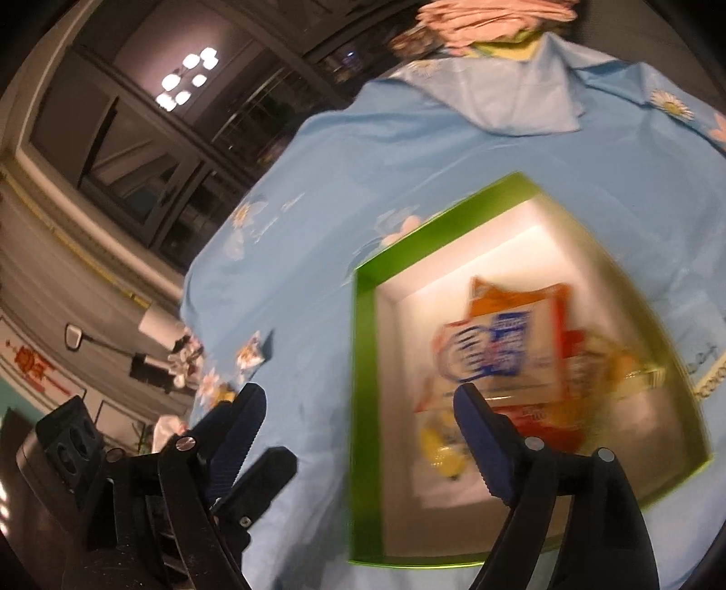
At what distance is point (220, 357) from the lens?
0.667m

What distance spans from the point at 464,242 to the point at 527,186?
89mm

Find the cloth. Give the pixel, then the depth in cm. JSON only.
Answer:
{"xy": [318, 204], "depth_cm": 56.6}

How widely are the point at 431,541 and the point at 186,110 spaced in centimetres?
151.2

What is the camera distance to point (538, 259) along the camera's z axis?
22.6 centimetres

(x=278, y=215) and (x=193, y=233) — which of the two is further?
(x=193, y=233)

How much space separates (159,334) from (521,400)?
1450 millimetres

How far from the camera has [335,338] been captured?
383mm

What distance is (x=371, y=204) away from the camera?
1.718 ft

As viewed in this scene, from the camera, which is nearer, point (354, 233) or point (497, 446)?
point (497, 446)

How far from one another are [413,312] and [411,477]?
17.2 cm

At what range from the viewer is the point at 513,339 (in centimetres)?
14.9

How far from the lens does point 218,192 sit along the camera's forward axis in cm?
113.5

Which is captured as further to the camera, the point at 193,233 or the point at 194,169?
the point at 193,233

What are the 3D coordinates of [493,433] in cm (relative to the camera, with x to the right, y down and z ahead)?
(4.1, 3.8, 7.4)

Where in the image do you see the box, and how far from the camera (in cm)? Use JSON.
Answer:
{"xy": [363, 386], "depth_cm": 21.4}

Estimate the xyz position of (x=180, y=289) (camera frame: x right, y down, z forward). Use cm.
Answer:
(-100.2, -11.3, 132.6)

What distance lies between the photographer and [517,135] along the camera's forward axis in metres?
0.345

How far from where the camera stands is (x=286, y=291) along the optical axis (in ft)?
1.933
